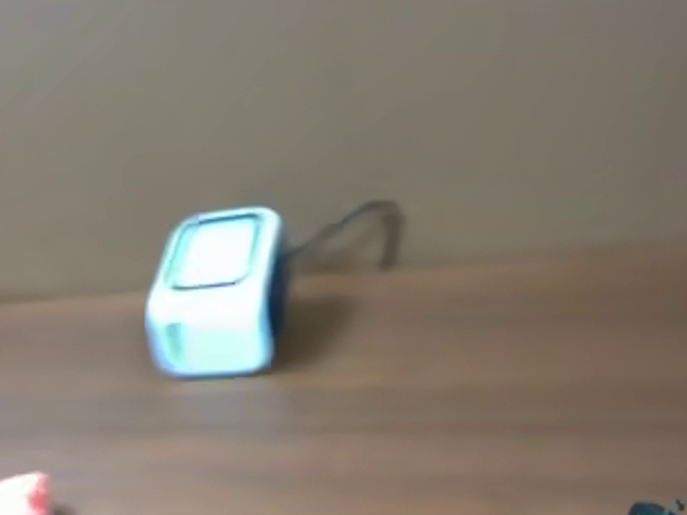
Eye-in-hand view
- the surface at <516, 39> camera distance: 55.5 centimeters.
- the surface at <267, 73> depth estimate: 60.1 centimeters.
- the surface at <505, 254> → the surface at <516, 39> length: 17.6 centimeters.
- depth offset the surface at <491, 190> relative to the surface at <188, 299>: 8.2 centimeters.
- the surface at <143, 109> camera range: 63.8 centimeters.
